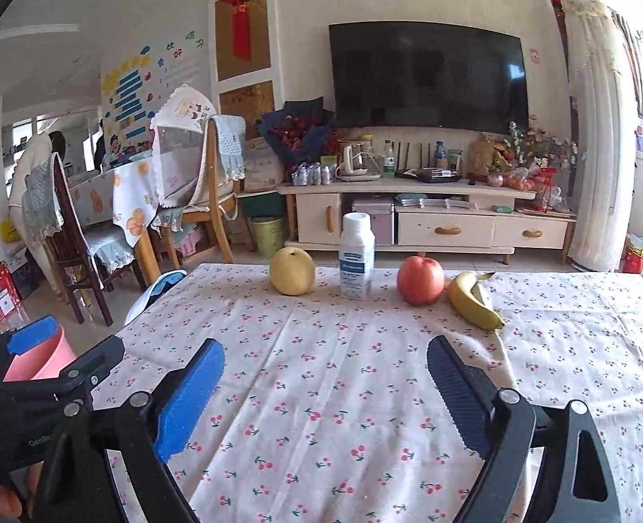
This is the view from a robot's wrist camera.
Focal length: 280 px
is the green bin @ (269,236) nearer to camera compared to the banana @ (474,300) no
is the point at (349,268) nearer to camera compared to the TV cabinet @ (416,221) yes
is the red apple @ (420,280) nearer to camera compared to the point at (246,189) yes
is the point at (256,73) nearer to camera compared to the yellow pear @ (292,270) no
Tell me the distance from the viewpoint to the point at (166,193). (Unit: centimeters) about 127.8 cm
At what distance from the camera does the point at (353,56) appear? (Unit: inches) about 50.8 in
